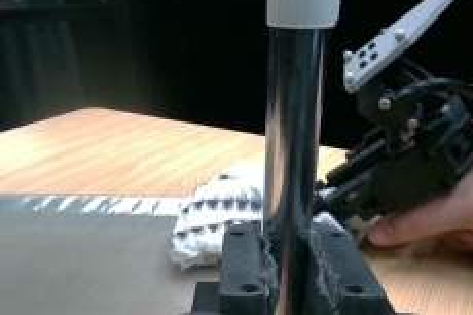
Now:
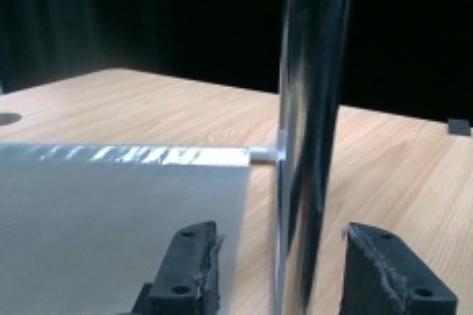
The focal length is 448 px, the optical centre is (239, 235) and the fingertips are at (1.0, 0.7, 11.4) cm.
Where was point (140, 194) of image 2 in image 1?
[132, 248]
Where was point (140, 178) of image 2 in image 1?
[132, 230]
